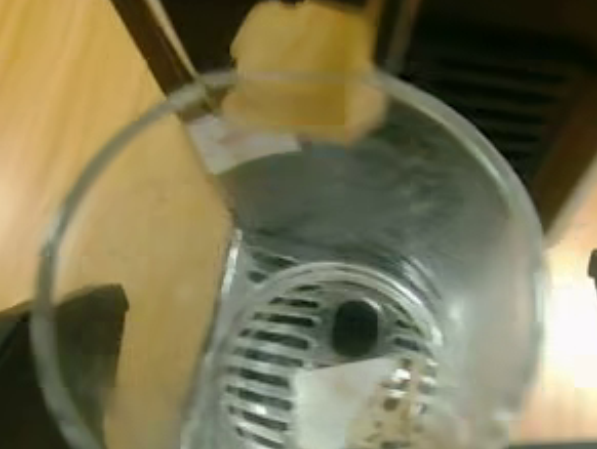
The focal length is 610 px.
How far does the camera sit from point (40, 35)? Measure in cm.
25.8 centimetres
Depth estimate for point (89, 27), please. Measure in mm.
256 millimetres
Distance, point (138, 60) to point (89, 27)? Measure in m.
0.025 metres
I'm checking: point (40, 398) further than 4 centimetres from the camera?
yes
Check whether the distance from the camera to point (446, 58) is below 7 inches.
yes
